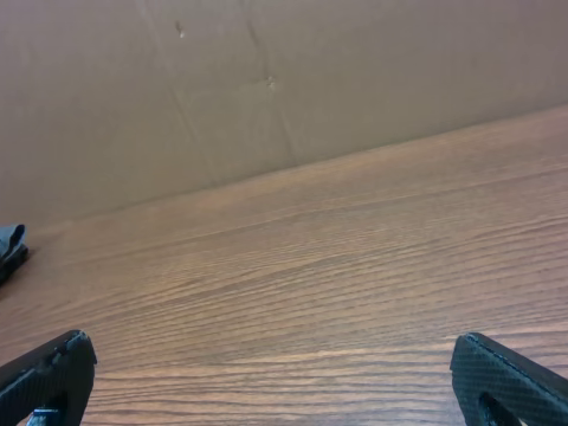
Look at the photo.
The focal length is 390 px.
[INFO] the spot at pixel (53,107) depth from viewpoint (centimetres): 62
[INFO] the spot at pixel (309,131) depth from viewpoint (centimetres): 61
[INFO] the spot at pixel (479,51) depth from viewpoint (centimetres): 53
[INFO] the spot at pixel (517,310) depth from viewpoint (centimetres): 29
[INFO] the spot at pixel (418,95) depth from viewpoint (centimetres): 57
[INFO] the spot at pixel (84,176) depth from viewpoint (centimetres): 68
